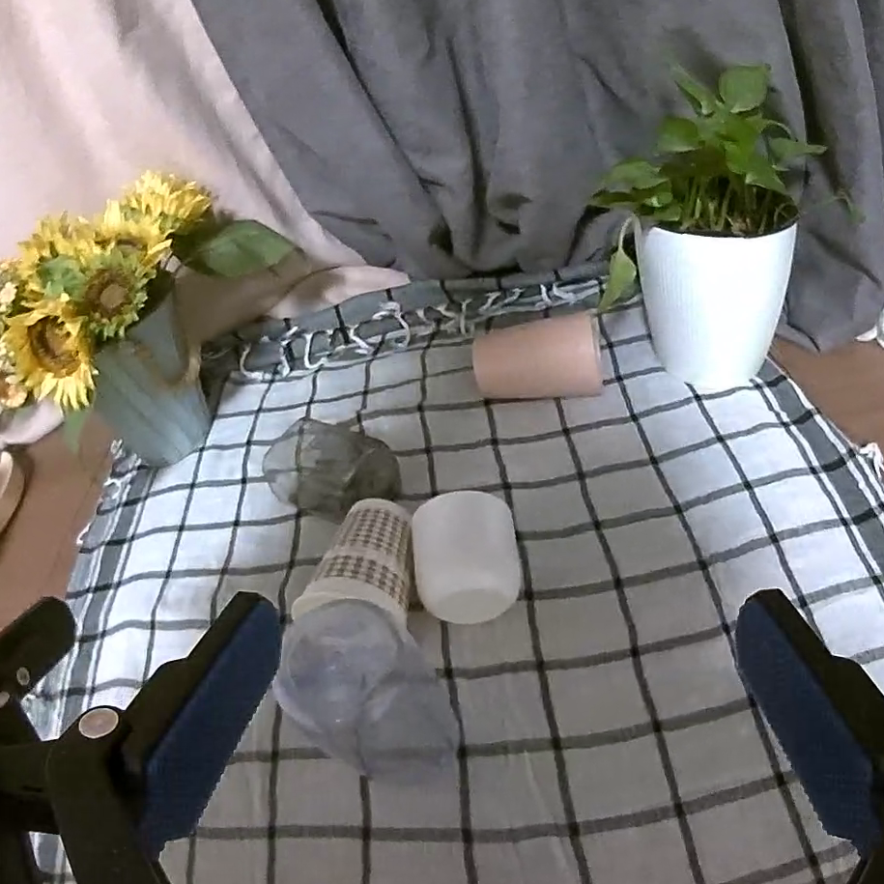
Operator: In pixel coordinates, is x of the white cup at pixel [463, 533] minus x of the white potted plant at pixel [716, 206] negative or positive?
Robot: Negative
Operator: If the white potted plant at pixel [716, 206] were moved halfway toward the white cup at pixel [463, 533], would it then be left of the white cup at pixel [463, 533] in the camera's view?
Robot: No
Operator: If a grasp were aimed at the exact centre of this view, on which side of the gripper would the white plant pot at pixel [716, 293] be, right or left?
Robot: Right
